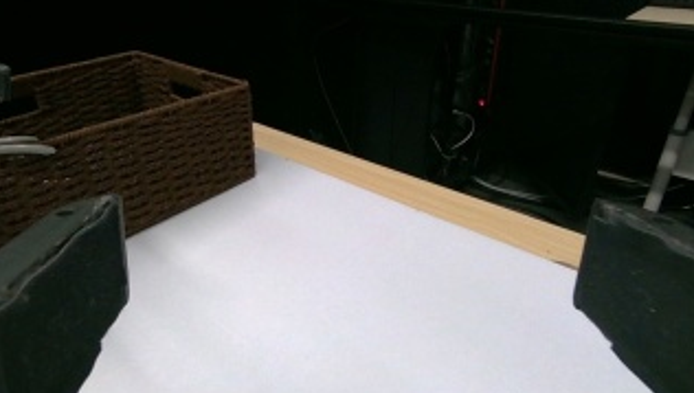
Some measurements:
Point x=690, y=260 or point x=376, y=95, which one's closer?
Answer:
Point x=690, y=260
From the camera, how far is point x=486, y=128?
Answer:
1828 mm
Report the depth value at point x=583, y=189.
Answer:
1601 mm
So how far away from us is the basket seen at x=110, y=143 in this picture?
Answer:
427 mm
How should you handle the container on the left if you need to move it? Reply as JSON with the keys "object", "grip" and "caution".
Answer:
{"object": "brown basket", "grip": "hold it by the rim or a handle opening", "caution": "lift gently so the sides don't bend or snag"}
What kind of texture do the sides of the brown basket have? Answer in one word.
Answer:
Woven
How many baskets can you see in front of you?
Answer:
I can see one basket.
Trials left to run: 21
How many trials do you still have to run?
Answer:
21 trials
